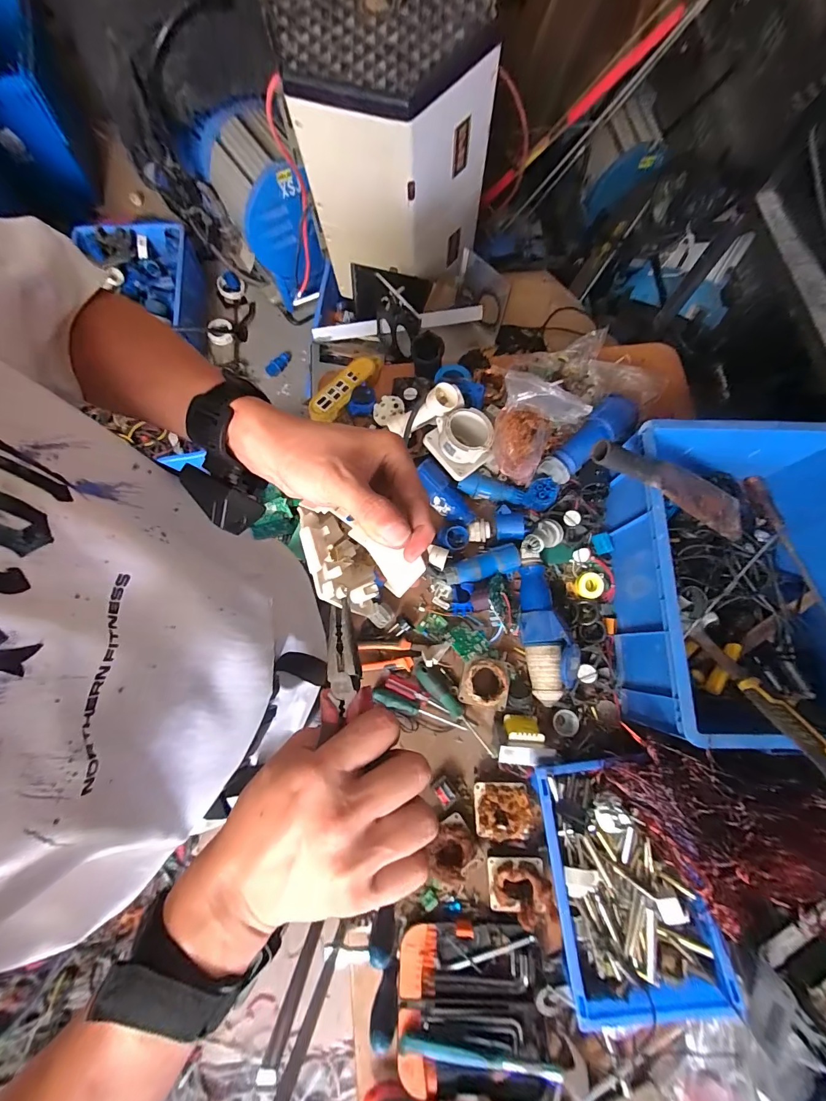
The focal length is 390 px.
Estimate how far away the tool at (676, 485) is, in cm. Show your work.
Opposite edges: (597, 443), (743, 527)
Physical span across the line of sight ≈ 27.1 cm
Span in pixels = sqrt((743 - 597)^2 + (527 - 443)^2) = 168 px
Distance = focal length * physical span / span in pixels = 390 * 27.1 / 168 = 62.9 cm
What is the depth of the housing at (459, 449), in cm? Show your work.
Opposite edges: (438, 463), (488, 417)
Physical span across the line of sight ≈ 12.3 cm
Span in pixels = sqrt((488 - 438)^2 + (463 - 417)^2) = 68 px
Distance = focal length * physical span / span in pixels = 390 * 12.3 / 68 = 70.5 cm
